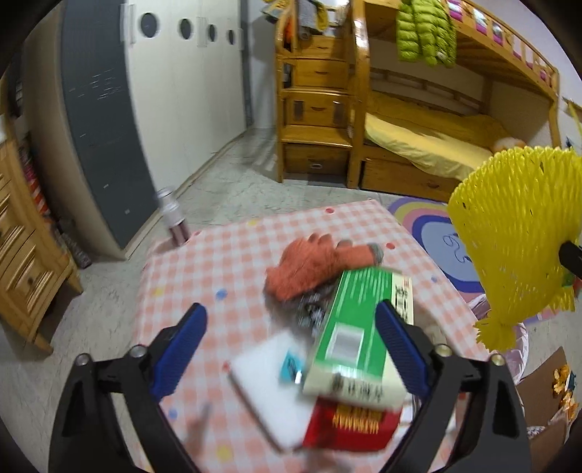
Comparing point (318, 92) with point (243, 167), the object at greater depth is point (243, 167).
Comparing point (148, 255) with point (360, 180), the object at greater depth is point (360, 180).
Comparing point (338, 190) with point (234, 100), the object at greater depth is point (234, 100).
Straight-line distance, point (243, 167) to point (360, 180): 2.8 feet.
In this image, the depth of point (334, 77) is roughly 4.6 feet.
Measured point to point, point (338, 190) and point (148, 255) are 3.8 feet apart.
